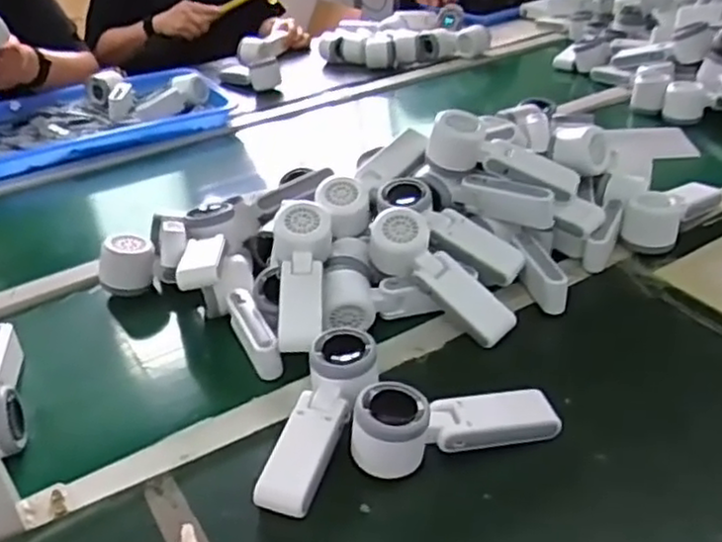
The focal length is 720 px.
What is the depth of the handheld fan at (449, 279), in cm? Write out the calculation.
Endpoints: (376, 216), (496, 344)
Actual size ~ 17.3 cm
Size in the image = sqrt((496 - 376)**2 + (344 - 216)**2) = 175 px
Distance = focal length * actual size / size in the image = 720 * 17.3 / 175 = 71.2 cm
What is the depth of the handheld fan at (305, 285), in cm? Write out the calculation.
Endpoints: (301, 200), (301, 352)
Actual size ~ 14.8 cm
Size in the image = 352 - 200 = 152 px
Distance = focal length * actual size / size in the image = 720 * 14.8 / 152 = 70.1 cm
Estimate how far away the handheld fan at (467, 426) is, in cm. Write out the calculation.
Endpoints: (351, 423), (558, 434)
Actual size ~ 16.6 cm
Size in the image = sqrt((558 - 351)**2 + (434 - 423)**2) = 207 px
Distance = focal length * actual size / size in the image = 720 * 16.6 / 207 = 57.7 cm
